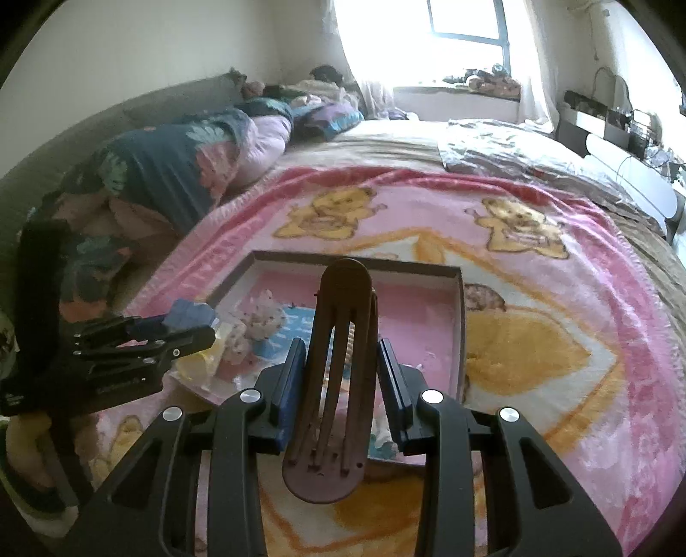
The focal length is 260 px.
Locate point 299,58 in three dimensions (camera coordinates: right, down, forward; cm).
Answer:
(-42.5, -234.0, 199.3)

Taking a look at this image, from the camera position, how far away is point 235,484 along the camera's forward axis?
42mm

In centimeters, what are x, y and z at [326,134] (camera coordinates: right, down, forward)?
(-6.1, -68.9, 109.3)

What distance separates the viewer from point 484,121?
1.207 metres

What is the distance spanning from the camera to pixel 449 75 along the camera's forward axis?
191.1cm

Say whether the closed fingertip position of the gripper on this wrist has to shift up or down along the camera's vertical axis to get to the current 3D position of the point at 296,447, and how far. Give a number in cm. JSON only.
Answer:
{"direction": "down", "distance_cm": 2.6}

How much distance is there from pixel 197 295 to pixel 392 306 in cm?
31.2

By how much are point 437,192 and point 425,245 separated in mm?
205

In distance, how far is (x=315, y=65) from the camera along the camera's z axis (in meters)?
2.017

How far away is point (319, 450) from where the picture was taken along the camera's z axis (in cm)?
8.3

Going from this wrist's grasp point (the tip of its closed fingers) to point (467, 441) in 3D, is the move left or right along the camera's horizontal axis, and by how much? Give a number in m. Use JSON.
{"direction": "right", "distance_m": 0.033}

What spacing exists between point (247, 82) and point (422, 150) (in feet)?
5.521

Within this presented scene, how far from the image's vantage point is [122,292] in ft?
1.494

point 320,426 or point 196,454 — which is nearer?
point 196,454

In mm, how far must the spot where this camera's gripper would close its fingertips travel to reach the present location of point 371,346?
19

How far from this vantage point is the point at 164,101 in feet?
3.493

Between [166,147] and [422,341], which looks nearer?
[422,341]

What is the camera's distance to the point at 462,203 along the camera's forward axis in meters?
0.474

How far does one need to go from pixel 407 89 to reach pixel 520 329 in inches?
106.24

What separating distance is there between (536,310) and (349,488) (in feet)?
1.016

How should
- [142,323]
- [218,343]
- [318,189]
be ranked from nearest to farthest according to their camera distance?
1. [142,323]
2. [218,343]
3. [318,189]

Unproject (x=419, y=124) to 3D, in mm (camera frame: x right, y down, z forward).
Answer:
(438, -860, 1212)

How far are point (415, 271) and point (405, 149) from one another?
0.711 metres

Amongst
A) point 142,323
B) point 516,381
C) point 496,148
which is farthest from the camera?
point 496,148

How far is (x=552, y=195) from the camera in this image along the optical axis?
470 millimetres

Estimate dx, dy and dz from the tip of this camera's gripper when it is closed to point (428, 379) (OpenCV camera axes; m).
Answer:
(0.084, 0.058, 0.103)

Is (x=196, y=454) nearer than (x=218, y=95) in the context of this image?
Yes
